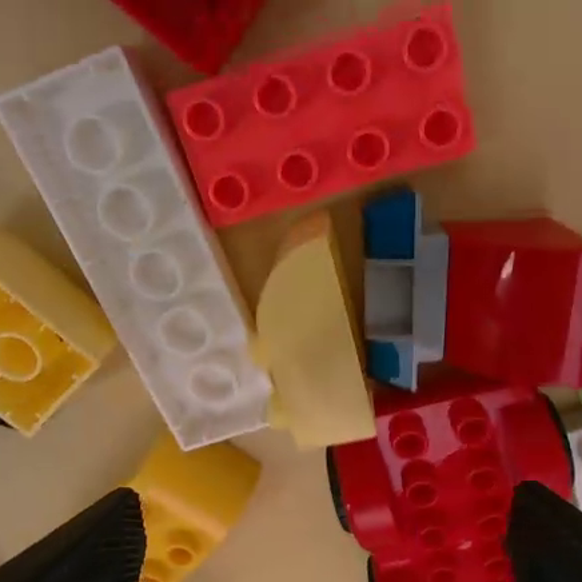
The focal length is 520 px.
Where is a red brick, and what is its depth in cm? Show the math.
Location: (321, 119)
Endpoints: (188, 164), (462, 77)
Apparent span = sqrt((462 - 188)^2 + (164 - 77)^2) = 287 px
True span ≈ 6.4 cm
Depth = focal length * true span / apparent span = 520 * 6.4 / 287 = 11.6 cm
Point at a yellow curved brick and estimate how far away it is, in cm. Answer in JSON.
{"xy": [314, 335], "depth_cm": 11.8}
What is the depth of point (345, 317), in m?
0.12
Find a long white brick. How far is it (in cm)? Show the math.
Location: (134, 240)
Endpoints: (55, 72), (253, 432)
Apparent span = sqrt((253 - 55)^2 + (432 - 72)^2) = 411 px
True span ≈ 10.1 cm
Depth = focal length * true span / apparent span = 520 * 10.1 / 411 = 12.8 cm
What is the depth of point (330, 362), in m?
0.12
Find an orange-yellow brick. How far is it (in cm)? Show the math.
Location: (191, 507)
Endpoints: (130, 480), (221, 543)
Apparent span = sqrt((221 - 130)^2 + (543 - 480)^2) = 111 px
True span ≈ 3.4 cm
Depth = focal length * true span / apparent span = 520 * 3.4 / 111 = 15.9 cm
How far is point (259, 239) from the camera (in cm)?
13.9
